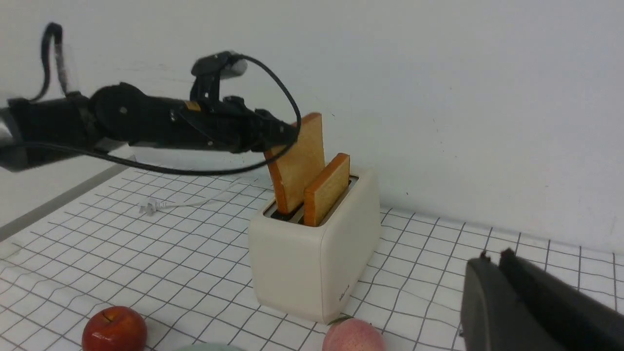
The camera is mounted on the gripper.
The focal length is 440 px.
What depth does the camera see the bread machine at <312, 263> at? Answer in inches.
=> I'd say 22.0 in.
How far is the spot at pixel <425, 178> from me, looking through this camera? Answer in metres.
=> Estimated at 0.832 m.
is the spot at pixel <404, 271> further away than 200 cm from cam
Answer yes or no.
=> no
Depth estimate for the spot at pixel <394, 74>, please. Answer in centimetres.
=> Its depth is about 75.0 cm.
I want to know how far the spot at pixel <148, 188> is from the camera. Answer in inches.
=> 42.8 in, roughly.
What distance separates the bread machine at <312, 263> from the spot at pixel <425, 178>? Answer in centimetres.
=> It's about 36.0 cm.
